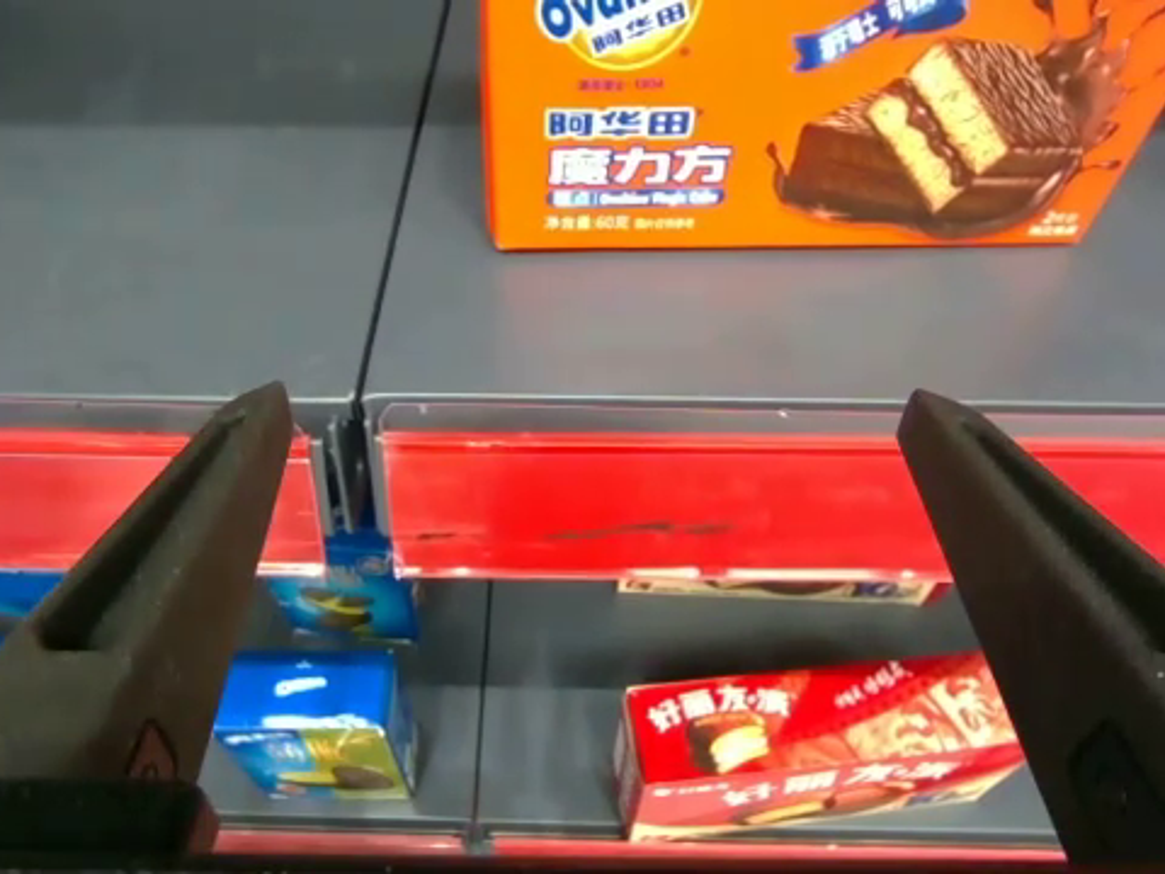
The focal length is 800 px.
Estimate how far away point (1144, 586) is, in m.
0.082
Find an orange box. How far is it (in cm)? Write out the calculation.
Position in the image: (707, 122)
Opposite edges: (486, 125), (1151, 125)
Size in the image = 1151 − 486 = 665 px
Actual size ≈ 17.6 cm
Depth = focal length × actual size ÷ size in the image = 800 × 17.6 ÷ 665 = 21.2 cm
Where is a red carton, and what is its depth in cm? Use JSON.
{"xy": [756, 751], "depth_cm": 42.4}
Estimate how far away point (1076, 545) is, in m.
0.090
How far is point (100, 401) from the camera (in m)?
0.204
